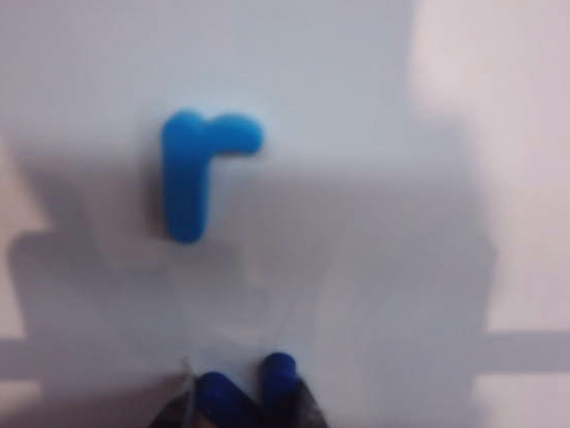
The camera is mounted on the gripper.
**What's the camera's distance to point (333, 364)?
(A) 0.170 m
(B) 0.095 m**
(B) 0.095 m

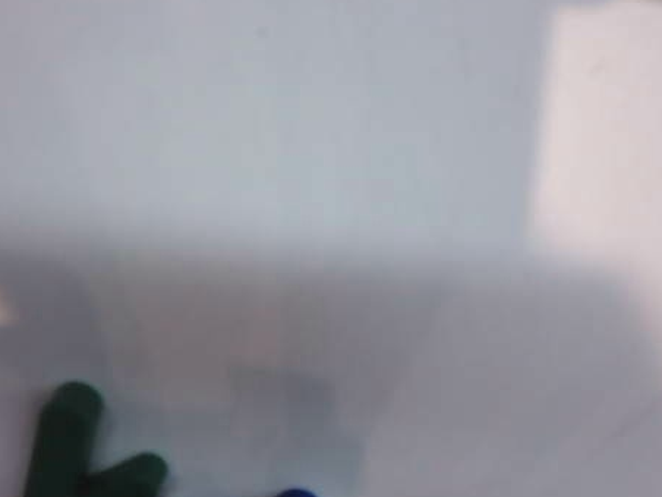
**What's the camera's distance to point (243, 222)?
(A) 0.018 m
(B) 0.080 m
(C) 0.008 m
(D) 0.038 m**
(B) 0.080 m

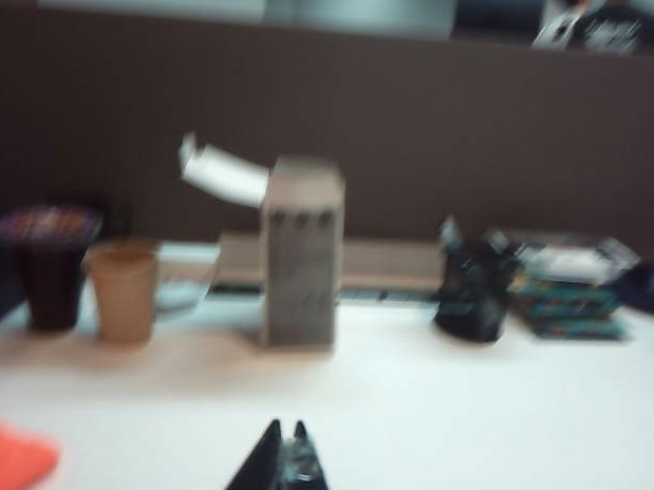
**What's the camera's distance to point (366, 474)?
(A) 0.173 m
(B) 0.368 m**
(B) 0.368 m

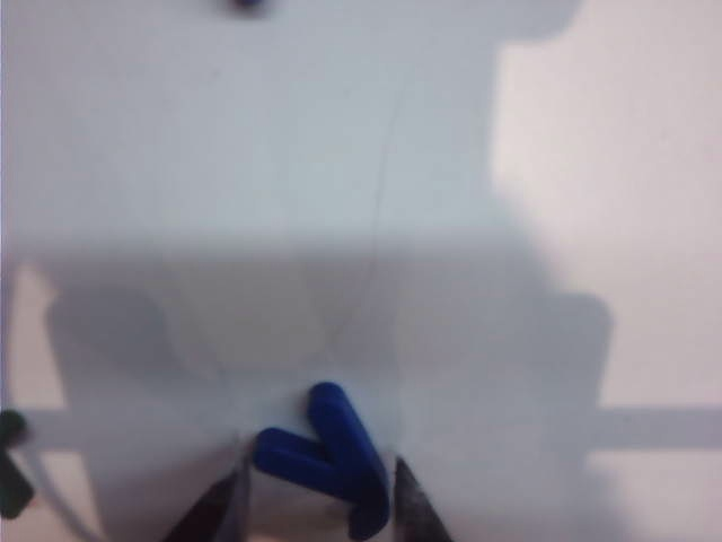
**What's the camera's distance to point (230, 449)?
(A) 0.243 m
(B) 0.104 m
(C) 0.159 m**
(B) 0.104 m

